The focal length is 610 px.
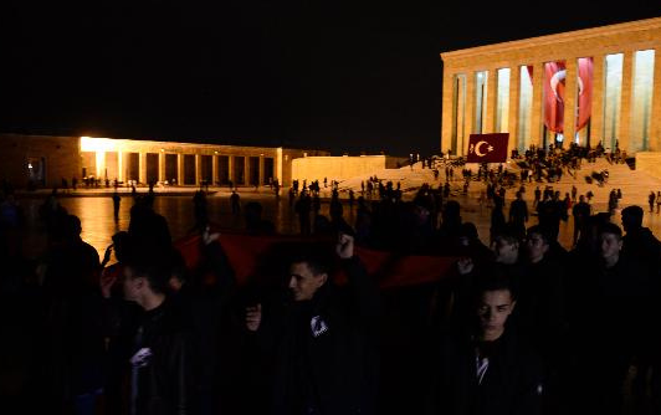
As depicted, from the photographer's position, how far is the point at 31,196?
39.5 m

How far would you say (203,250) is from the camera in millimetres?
4240

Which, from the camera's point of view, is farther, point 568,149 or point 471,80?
point 471,80

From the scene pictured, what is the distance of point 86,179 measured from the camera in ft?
180

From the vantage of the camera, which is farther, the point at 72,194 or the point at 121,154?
the point at 121,154

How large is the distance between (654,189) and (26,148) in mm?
47864

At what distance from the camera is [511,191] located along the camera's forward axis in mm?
34402

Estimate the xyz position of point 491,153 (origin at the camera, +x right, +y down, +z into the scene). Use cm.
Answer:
(1156, -388, 4368)

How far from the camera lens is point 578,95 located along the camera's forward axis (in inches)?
2004

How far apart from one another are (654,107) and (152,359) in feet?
171

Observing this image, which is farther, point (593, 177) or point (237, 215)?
point (593, 177)

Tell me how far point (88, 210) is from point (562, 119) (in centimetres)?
4075

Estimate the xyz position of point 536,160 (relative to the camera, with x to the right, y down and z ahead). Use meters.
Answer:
(13.50, -3.06, 39.83)

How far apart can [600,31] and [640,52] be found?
152 inches

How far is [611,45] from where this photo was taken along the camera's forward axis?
48867 millimetres

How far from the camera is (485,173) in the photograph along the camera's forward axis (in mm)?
38475

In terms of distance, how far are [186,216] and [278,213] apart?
14.2 ft

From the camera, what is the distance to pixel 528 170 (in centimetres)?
3949

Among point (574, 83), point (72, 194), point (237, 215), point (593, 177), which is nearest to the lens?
point (237, 215)

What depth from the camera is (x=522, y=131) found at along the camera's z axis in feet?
187

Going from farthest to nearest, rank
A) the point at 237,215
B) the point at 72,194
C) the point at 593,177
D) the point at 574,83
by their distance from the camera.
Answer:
1. the point at 574,83
2. the point at 72,194
3. the point at 593,177
4. the point at 237,215

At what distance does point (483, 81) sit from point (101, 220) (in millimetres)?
45913

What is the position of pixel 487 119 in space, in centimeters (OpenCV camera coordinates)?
(1472, -820, 5700)
